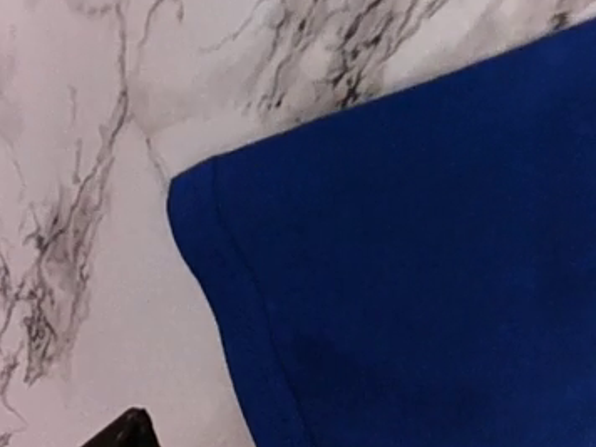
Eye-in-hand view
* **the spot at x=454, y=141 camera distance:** 12.9 centimeters
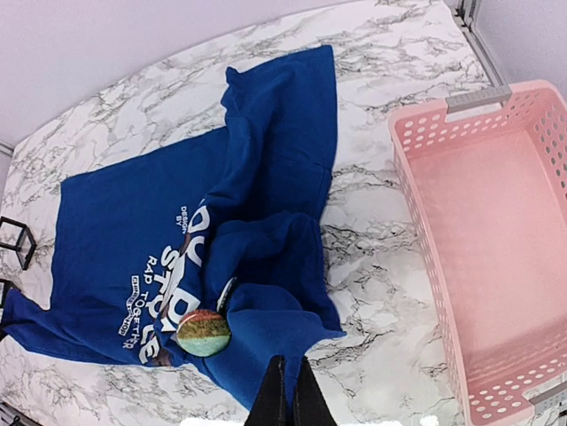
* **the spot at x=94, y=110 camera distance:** 52.2 centimeters
